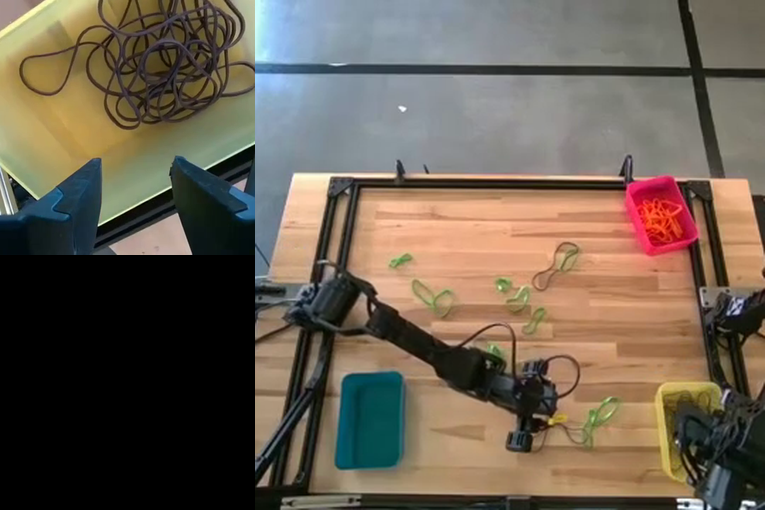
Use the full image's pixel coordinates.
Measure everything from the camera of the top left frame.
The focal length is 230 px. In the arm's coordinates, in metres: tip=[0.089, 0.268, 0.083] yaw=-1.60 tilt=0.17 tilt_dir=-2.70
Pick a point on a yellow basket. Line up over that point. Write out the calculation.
Yellow basket: pixel (1, 106)
Going straight down, the gripper lands at: (124, 100)
Offset right in the image ≈ -0.085 m
Offset up in the image ≈ 0.006 m (as if seen from straight overhead; perspective puts the point's pixel below the landing spot)
Image right, in the arm's axes = (cos(yaw), sin(yaw)) = (cos(-1.60), sin(-1.60)) = (-0.029, -1.000)
Image up, in the arm's axes = (-sin(yaw), cos(yaw)) = (1.000, -0.029)
Move = offset right × image right + offset up × image up = -0.085 × (-0.029, -1.000) + 0.006 × (1.000, -0.029) = (0.008, 0.085) m
Target = tip + move = (0.089, 0.268) + (0.008, 0.085) = (0.097, 0.353) m
Length of the move = √(0.008² + 0.085²) = 0.085 m
Lined up already (within 0.02 m)? 0.085 ≥ 0.02, so no
